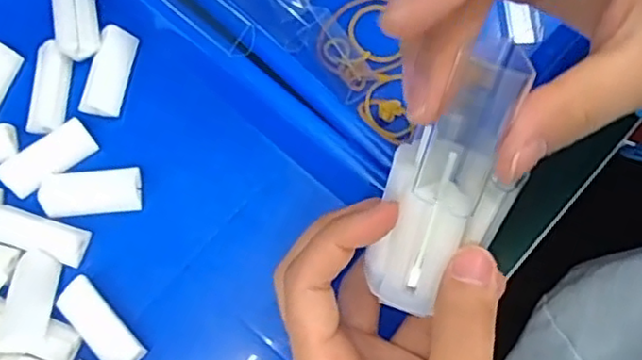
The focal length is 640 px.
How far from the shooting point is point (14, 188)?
1.026 feet

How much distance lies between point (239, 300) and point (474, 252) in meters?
0.138

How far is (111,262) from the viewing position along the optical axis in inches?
12.34

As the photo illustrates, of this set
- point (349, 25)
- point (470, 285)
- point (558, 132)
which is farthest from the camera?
point (349, 25)

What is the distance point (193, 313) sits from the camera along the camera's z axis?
310 millimetres

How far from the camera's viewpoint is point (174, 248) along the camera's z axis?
316 mm

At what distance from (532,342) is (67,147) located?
0.283 metres

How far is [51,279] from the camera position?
31.6 cm

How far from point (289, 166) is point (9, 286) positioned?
0.146 metres

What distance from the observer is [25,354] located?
0.927ft

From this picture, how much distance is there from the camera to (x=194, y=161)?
0.330 m

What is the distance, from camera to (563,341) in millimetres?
367

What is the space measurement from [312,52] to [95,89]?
0.114 metres

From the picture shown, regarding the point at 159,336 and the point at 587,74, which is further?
the point at 159,336

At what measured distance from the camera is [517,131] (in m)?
0.176

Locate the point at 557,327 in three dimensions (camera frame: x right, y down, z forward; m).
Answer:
(0.136, 0.085, 0.371)

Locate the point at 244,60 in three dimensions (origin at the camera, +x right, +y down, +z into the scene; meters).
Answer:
(-0.038, -0.059, 0.318)

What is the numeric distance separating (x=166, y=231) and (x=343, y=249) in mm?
131

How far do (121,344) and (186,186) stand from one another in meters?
0.082

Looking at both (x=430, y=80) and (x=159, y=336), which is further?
(x=159, y=336)

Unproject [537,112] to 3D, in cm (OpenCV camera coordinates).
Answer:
(5.9, -1.8, 17.7)

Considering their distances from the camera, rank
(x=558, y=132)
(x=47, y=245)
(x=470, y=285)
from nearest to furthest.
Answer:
1. (x=558, y=132)
2. (x=470, y=285)
3. (x=47, y=245)

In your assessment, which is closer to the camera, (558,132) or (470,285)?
(558,132)
